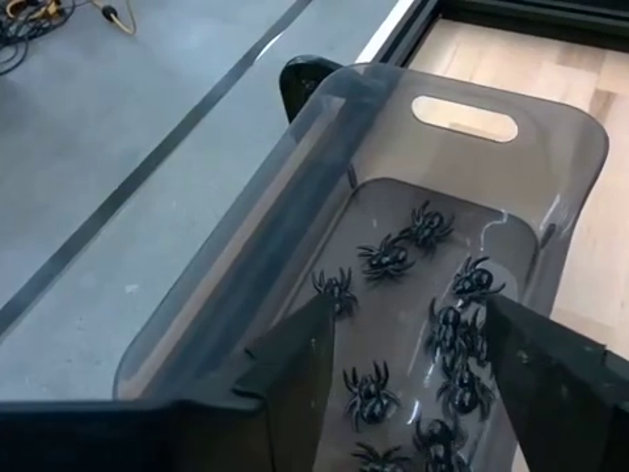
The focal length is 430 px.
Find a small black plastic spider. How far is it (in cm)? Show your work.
Pixel: (472, 289)
Edges: (455, 293), (488, 271)
Size in the image = √((488 − 455)² + (293 − 271)²) = 40 px
Real size ≈ 2.3 cm
Distance = focal length × real size / size in the image = 430 × 2.3 / 40 = 24.7 cm
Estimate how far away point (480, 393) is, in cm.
20.7
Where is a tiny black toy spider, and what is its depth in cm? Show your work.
Pixel: (374, 399)
Edges: (362, 375), (377, 423)
Size in the image = √((377 − 362)² + (423 − 375)²) = 50 px
Real size ≈ 2.4 cm
Distance = focal length × real size / size in the image = 430 × 2.4 / 50 = 20.6 cm
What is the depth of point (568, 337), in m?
0.080
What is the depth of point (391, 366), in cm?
21.8
